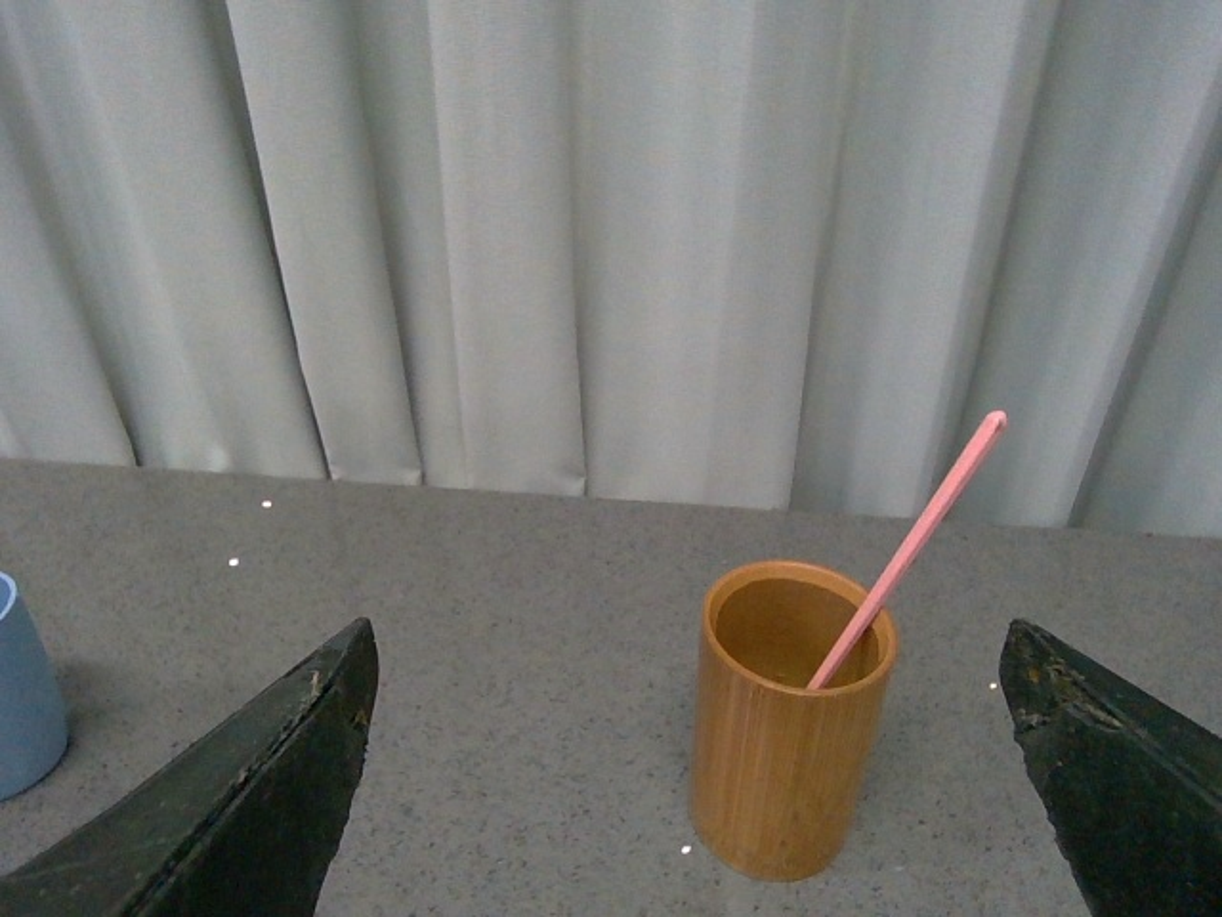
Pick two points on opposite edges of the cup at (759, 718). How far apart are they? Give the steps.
Real size ≈ 7.4 cm
Edge pixels: (698, 711), (874, 731)
Size in pixels = √((874 - 698)² + (731 - 711)²) = 177 px
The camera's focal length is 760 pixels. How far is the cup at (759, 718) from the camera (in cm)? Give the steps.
Distance = focal length × real size / size in pixels = 760 × 7.4 / 177 = 31.8 cm
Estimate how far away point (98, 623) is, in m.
0.507
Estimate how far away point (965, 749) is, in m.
0.420
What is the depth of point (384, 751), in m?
0.420
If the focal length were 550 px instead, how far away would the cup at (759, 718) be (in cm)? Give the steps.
Distance = focal length × real size / size in pixels = 550 × 7.4 / 177 = 23.0 cm
